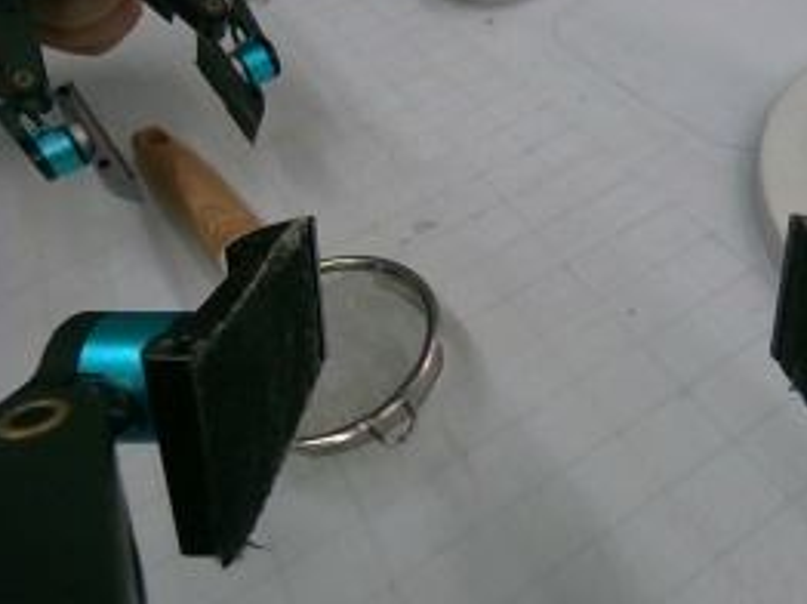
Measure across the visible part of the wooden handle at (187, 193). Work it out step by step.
Actual size ≈ 2.2 cm
Opposite edges: (171, 209), (214, 170)
Apparent size = sqrt((214 - 171)^2 + (209 - 170)^2) = 58 px
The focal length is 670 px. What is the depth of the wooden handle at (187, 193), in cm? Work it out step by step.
Depth = focal length * actual size / apparent size = 670 * 2.2 / 58 = 25.4 cm
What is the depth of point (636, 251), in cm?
22.9
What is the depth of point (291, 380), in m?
0.091
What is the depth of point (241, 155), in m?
0.298
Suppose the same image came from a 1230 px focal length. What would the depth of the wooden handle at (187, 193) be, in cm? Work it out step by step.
Depth = focal length * actual size / apparent size = 1230 * 2.2 / 58 = 46.7 cm
